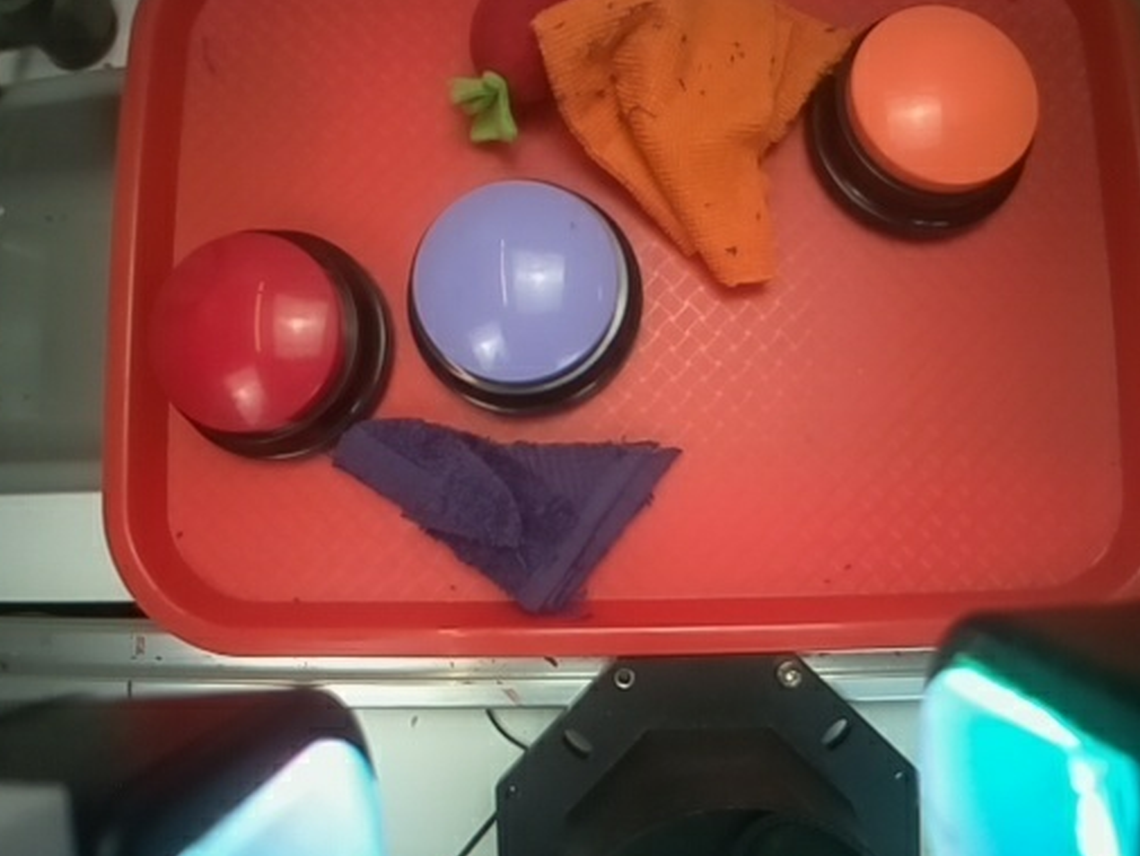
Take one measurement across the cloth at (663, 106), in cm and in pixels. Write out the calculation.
Actual size ≈ 9.0 cm
Edges: (542, 65), (775, 144)
Size in pixels = √((775 − 542)² + (144 − 65)²) = 246 px
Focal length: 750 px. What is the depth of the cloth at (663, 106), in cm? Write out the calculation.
Distance from the camera = focal length × actual size / size in pixels = 750 × 9.0 / 246 = 27.4 cm
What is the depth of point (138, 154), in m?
0.282
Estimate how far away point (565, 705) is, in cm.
28.7
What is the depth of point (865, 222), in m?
0.290
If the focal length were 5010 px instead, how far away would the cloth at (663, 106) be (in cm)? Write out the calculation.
Distance from the camera = focal length × actual size / size in pixels = 5010 × 9.0 / 246 = 183.3 cm
